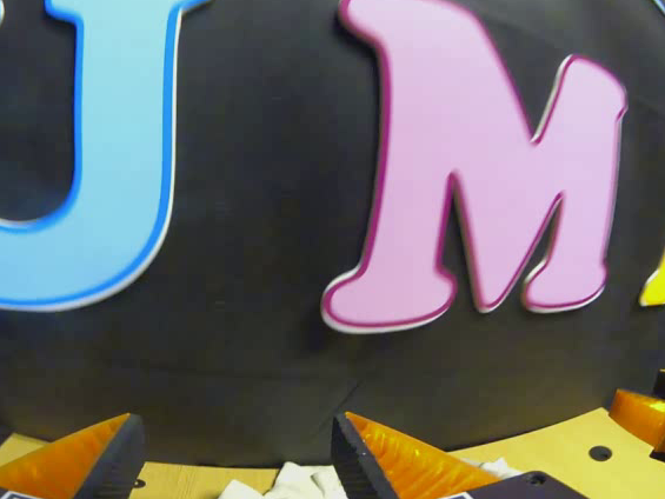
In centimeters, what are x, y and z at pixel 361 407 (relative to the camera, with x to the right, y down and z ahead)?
(3.7, 17.8, 34.9)

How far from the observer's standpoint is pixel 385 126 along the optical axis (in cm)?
25.6

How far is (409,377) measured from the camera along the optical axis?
34.3cm

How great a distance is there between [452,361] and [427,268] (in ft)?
0.41

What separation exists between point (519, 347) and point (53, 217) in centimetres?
45.7

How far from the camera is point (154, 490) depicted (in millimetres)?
347

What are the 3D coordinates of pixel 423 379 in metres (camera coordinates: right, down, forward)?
(0.096, 0.143, 0.348)

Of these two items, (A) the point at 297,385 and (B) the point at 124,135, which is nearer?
(B) the point at 124,135

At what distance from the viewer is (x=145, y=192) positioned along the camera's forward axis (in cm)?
23.0

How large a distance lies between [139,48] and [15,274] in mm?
219

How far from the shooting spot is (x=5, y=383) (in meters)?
0.25

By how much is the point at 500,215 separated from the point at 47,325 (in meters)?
0.40

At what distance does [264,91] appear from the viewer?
0.23 m

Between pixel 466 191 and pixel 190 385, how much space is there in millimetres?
296

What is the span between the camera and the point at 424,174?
0.27 m

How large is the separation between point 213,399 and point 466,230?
10.86 inches

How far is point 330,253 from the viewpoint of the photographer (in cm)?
27.9

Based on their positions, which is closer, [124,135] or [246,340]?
[124,135]

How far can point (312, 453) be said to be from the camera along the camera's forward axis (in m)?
0.38

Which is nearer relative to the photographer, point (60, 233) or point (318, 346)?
point (60, 233)

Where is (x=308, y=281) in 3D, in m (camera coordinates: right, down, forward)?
(-0.017, 0.028, 0.283)
